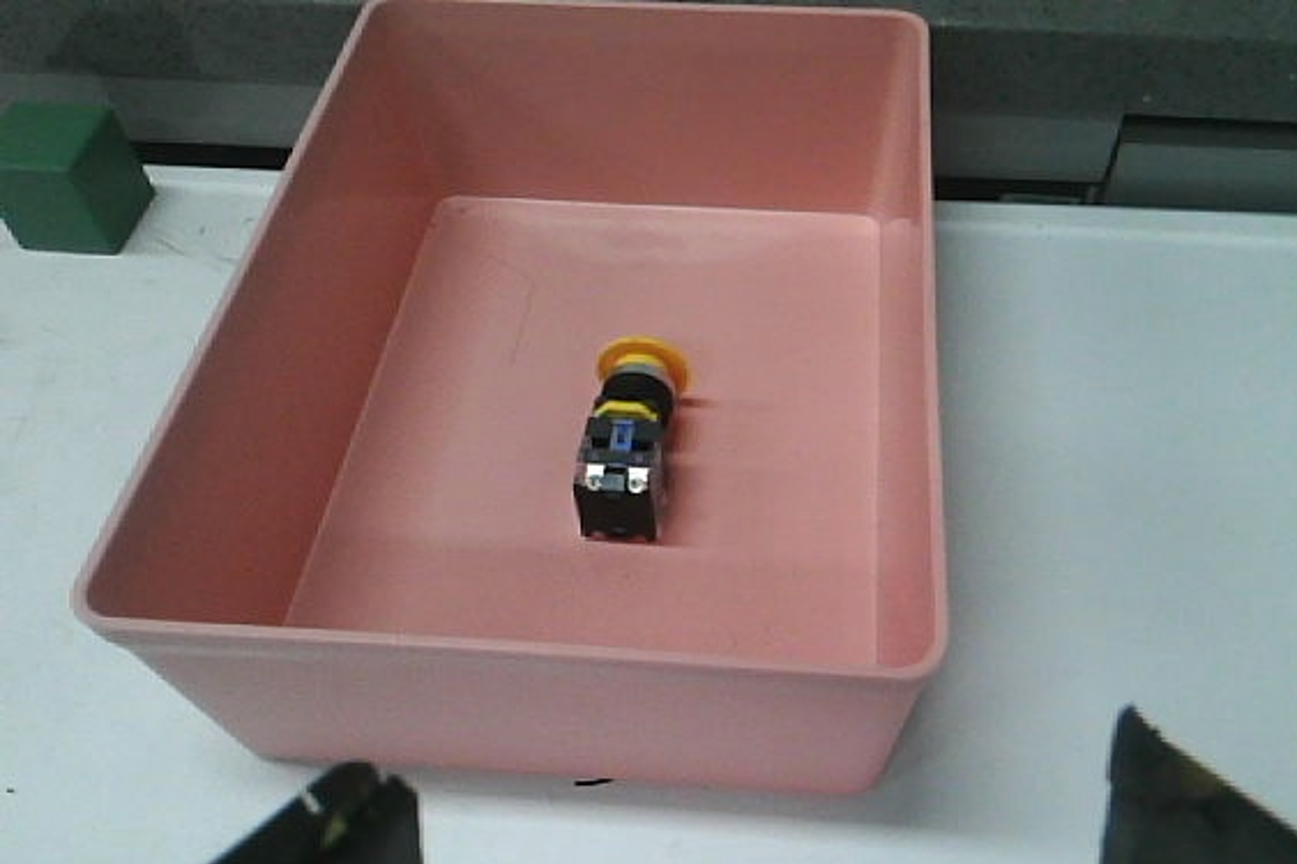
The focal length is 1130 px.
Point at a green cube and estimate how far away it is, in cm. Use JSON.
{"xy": [74, 185], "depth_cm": 51.1}
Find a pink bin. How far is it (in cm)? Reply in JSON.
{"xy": [339, 554], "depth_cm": 44.1}
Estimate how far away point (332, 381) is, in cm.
45.6
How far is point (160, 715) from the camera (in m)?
0.406
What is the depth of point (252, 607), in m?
0.401
